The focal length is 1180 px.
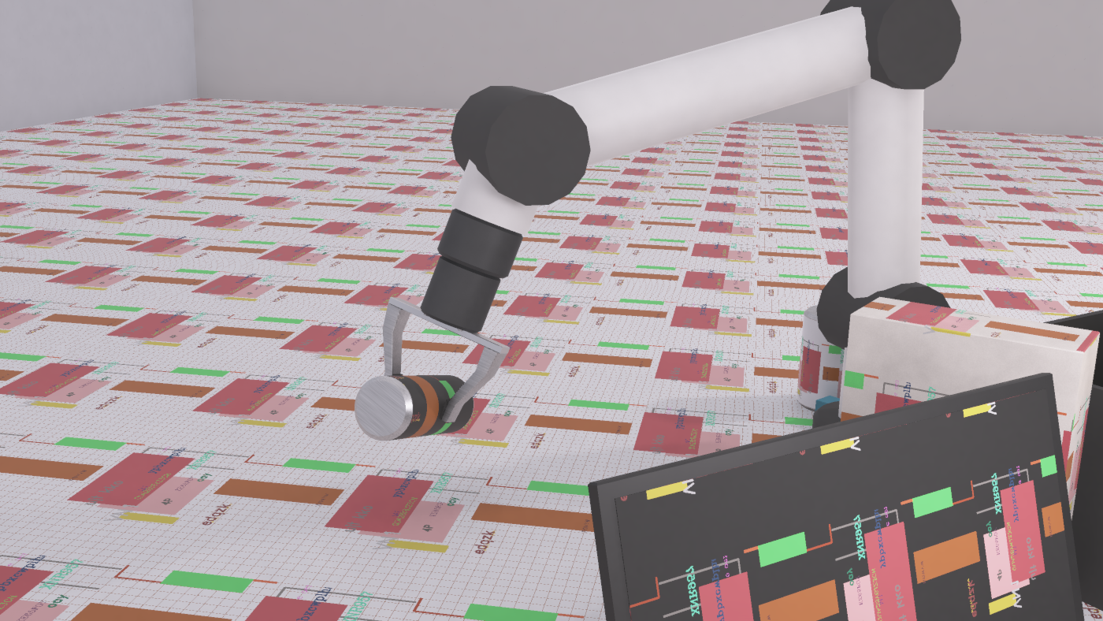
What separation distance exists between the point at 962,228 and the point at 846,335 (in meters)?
1.400

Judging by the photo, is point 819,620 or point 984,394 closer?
point 819,620

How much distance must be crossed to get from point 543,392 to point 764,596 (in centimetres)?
76.4

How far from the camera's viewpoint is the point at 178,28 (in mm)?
4648

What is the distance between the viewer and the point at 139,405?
50.78 inches

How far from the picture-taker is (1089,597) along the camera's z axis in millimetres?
911

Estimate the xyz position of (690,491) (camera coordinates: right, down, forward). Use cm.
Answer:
(6.9, 9.0, 59.1)

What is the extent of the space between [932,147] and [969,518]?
3.329m

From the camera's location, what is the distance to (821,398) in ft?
4.245

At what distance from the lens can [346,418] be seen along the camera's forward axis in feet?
4.154

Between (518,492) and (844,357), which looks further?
(844,357)

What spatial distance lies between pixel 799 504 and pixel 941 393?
27.2cm

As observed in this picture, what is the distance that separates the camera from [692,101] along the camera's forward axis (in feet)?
3.317

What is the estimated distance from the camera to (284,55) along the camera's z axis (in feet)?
15.539

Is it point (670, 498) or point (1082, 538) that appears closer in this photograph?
point (670, 498)

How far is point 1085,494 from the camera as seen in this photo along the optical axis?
0.903 metres

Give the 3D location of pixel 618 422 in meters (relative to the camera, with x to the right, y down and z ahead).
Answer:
(0.072, 0.121, 1.278)
